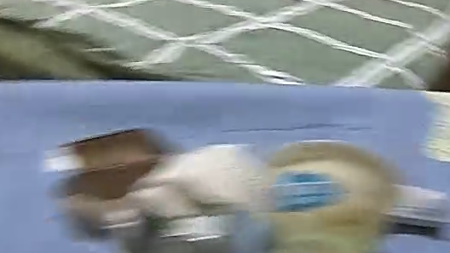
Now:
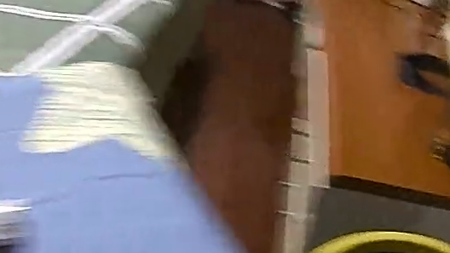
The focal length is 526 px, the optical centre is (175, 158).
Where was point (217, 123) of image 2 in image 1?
out of view
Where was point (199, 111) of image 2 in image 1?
hidden
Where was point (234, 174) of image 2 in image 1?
out of view
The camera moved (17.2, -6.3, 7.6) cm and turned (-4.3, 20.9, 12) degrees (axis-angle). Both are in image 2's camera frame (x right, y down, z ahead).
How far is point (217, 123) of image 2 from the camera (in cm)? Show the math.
In image 1: out of view, so can't triangulate
Depth ~ 207.2 cm
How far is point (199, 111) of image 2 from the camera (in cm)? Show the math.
In image 1: hidden, so can't triangulate
Depth ~ 214.2 cm
